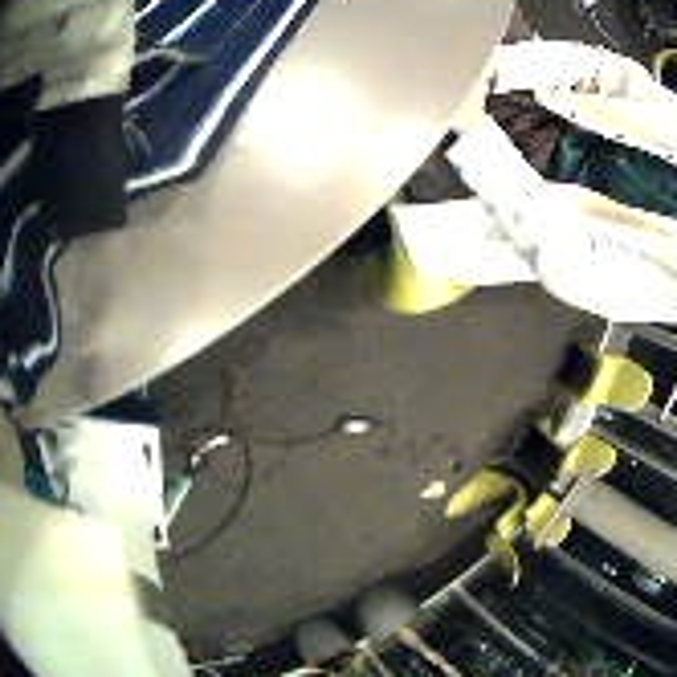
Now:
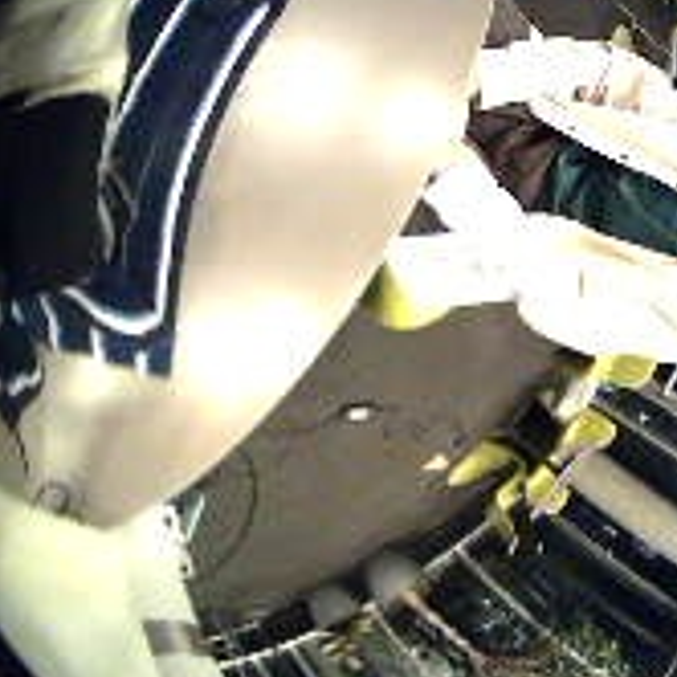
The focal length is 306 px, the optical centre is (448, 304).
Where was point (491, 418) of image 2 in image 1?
[491, 443]
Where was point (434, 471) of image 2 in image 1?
[432, 497]
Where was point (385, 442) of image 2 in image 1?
[383, 460]
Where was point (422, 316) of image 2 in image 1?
[431, 298]
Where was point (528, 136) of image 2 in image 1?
[533, 122]
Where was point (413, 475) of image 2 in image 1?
[412, 499]
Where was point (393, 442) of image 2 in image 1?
[392, 461]
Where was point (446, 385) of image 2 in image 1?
[446, 402]
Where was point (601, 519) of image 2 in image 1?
[604, 551]
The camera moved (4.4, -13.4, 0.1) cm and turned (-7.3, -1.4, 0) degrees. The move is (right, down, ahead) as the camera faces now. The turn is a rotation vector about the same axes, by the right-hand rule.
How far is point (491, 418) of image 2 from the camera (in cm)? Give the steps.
Match in image 1: (491, 443)
Lens distortion: too large to triangulate
Depth ≈ 239.6 cm
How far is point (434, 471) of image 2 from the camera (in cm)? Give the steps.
Match in image 1: (432, 497)
Lens distortion: too large to triangulate
Depth ≈ 215.8 cm
